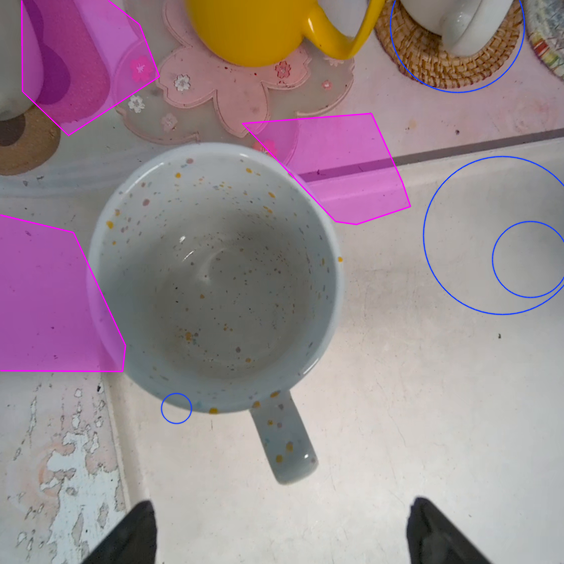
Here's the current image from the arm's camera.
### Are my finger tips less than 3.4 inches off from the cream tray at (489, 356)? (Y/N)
N

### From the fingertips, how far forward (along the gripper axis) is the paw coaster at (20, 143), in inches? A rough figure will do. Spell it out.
Six inches

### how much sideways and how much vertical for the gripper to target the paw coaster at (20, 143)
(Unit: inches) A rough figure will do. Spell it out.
Left six inches, up three inches

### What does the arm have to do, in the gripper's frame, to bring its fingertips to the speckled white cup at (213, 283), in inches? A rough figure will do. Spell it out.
Left two inches, up zero inches, forward five inches

